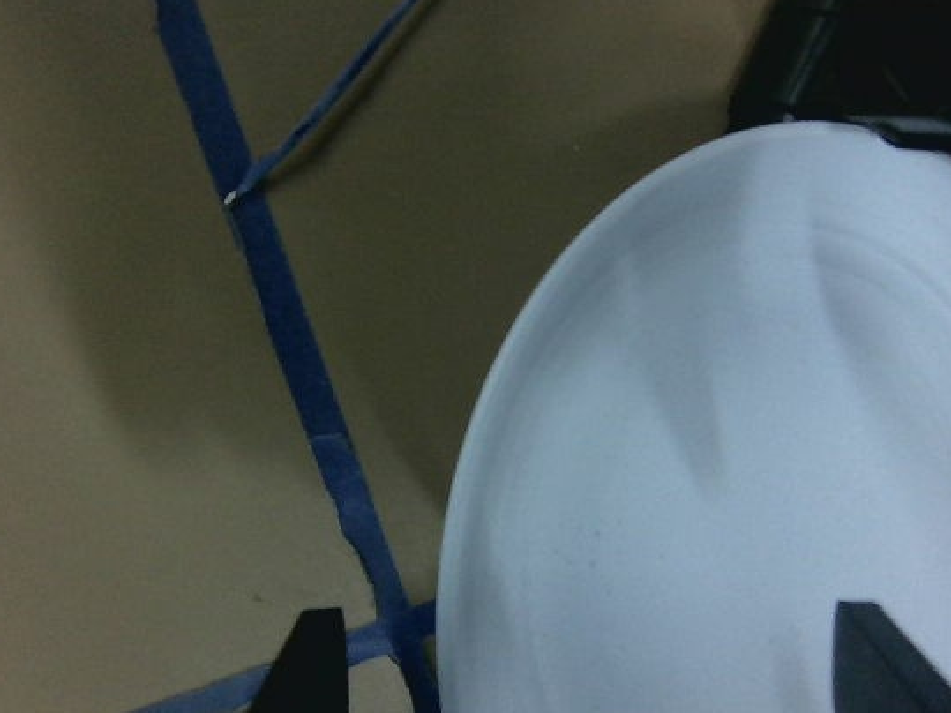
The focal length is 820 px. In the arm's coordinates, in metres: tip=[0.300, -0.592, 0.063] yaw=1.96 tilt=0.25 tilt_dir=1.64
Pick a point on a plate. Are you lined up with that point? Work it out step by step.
Plate: pixel (784, 394)
Going straight down, the gripper lands at: (541, 556)
Error right in the image ≈ 0.069 m
Error up in the image ≈ 0.030 m
Image right, in the arm's axes = (cos(yaw), sin(yaw)) = (cos(1.96), sin(1.96)) = (-0.379, 0.925)
Image up, in the arm's axes = (-sin(yaw), cos(yaw)) = (-0.925, -0.379)
Move = error right × image right + error up × image up = 0.069 × (-0.379, 0.925) + 0.030 × (-0.925, -0.379) = (-0.054, 0.052) m
Goal = tip + move = (0.300, -0.592) + (-0.054, 0.052) = (0.246, -0.540) m
Length of the move = √((-0.054)² + 0.052²) = 0.075 m
Lined up (within 0.02 m)? 0.075 ≥ 0.02, so no
